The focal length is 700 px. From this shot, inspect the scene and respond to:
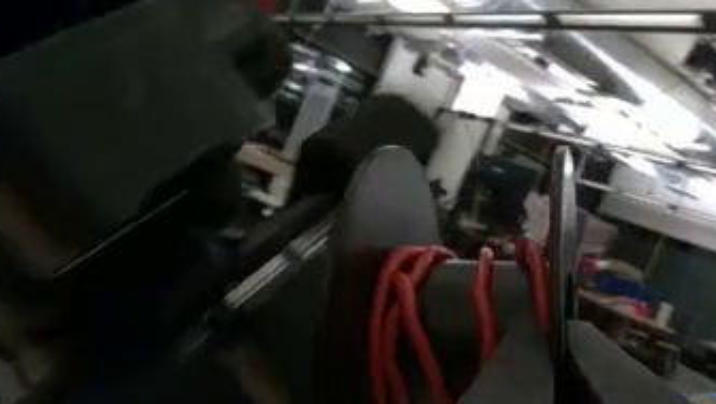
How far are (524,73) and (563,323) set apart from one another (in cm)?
532.5

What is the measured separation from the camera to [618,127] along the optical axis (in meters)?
4.989

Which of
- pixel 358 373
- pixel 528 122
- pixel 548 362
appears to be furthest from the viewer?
pixel 528 122

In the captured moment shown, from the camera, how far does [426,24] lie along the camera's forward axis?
5091 mm

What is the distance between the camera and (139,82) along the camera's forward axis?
0.489 feet

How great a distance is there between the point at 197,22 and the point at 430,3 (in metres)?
5.098

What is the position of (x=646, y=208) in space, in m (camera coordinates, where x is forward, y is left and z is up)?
(4.969, -2.175, -0.044)

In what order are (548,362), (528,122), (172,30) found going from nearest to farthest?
(548,362)
(172,30)
(528,122)

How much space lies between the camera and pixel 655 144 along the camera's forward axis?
16.081 ft

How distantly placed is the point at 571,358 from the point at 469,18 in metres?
4.966

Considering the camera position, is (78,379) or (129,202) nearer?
(129,202)

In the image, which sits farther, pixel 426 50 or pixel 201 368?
pixel 426 50

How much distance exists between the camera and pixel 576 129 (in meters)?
5.125

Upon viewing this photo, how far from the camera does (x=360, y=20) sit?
207.15 inches

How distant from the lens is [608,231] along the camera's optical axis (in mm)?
5165

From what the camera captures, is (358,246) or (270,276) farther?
(270,276)

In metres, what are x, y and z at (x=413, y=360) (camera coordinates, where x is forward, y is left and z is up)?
(0.125, -0.010, -0.029)

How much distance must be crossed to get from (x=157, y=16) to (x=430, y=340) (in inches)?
3.46

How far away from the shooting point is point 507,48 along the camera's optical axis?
17.038 feet

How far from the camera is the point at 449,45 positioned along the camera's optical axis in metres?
5.342

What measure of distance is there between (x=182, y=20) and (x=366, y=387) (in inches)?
3.42

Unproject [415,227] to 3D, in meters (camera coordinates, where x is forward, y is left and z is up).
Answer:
(0.144, -0.012, -0.005)

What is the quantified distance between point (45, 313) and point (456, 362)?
10.9cm
